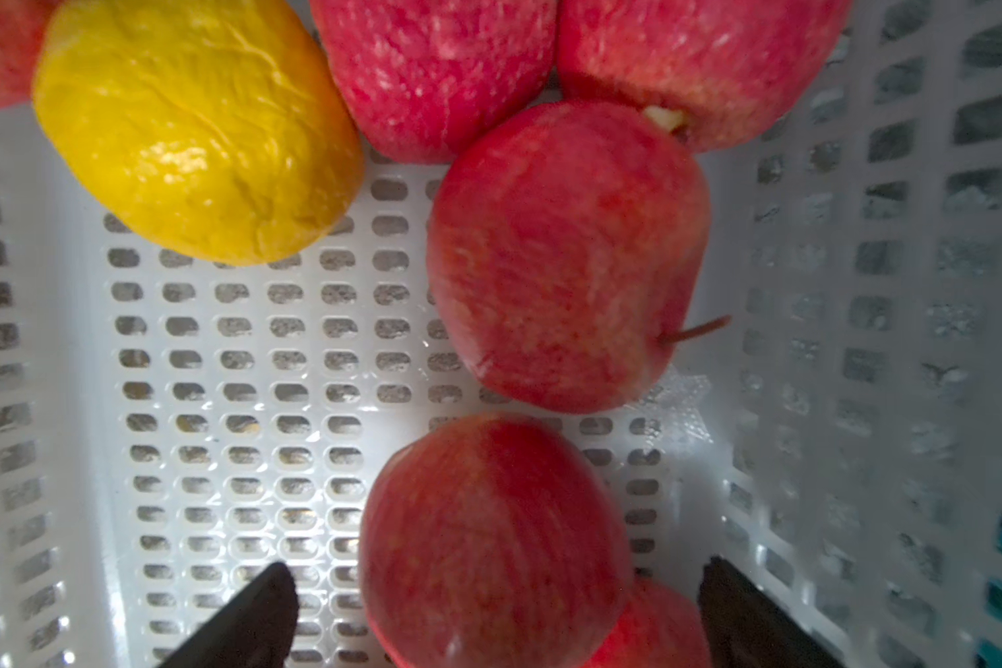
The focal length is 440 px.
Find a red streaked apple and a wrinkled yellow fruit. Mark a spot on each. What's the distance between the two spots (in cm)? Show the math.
Red streaked apple: at (495, 557), depth ≈ 8.2 cm
Wrinkled yellow fruit: at (196, 109), depth ≈ 7.6 cm
Difference across the image ≈ 9.0 cm
Depth difference = 8.2 - 7.6 = 0.6 cm
Total distance = √(difference across the image² + depth difference²) = √(9.0² + 0.6²) = 9.0 cm
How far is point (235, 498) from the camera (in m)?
0.141
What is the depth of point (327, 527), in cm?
14.3
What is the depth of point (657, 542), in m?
0.142
